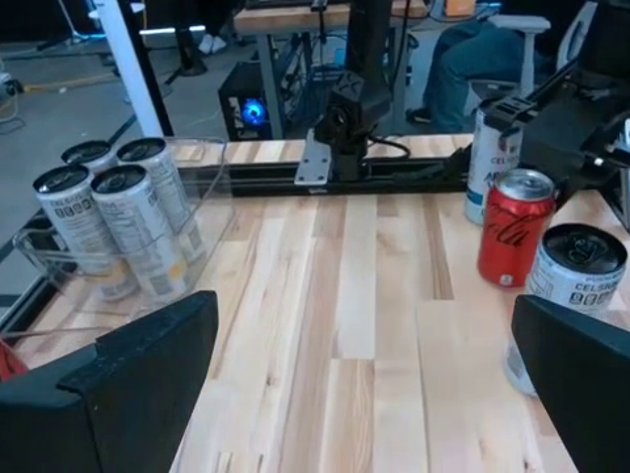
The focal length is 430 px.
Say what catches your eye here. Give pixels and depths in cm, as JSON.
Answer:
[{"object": "silver can", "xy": [571, 275], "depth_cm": 28.2}]

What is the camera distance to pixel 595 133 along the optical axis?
1.108ft

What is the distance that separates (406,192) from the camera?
641 millimetres

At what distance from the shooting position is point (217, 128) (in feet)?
9.43

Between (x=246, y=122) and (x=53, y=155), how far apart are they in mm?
1588

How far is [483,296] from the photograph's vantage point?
46.8 cm

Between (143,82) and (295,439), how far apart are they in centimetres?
259.3

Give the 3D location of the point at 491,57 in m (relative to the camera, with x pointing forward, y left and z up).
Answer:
(2.046, -0.864, 0.877)

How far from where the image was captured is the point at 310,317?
0.47 m

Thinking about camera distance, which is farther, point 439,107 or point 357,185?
point 439,107

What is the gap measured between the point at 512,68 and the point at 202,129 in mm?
1907

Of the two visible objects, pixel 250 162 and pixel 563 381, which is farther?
pixel 250 162

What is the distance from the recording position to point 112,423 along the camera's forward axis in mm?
66

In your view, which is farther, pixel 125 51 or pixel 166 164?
pixel 125 51

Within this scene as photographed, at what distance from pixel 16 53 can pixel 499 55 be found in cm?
477.7

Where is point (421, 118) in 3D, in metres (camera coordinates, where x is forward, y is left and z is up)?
(2.615, -0.664, 0.728)

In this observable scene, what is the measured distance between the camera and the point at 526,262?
1.433 feet

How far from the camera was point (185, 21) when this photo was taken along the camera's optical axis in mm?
3847
